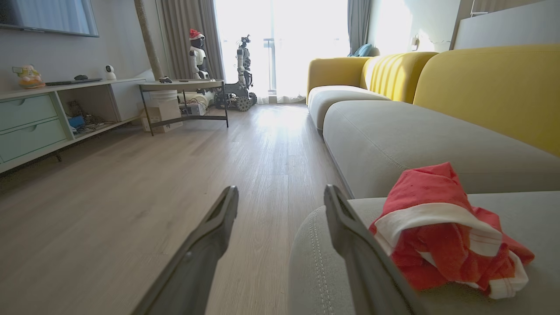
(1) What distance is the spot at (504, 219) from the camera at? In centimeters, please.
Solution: 32.1 centimeters
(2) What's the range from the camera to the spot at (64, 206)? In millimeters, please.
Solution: 1065 millimeters
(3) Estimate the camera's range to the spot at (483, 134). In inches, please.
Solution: 28.7 inches
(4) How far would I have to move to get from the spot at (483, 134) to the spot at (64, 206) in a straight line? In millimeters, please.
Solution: 1833 millimeters
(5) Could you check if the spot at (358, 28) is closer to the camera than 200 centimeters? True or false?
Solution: false
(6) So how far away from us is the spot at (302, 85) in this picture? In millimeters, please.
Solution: 3906 millimeters
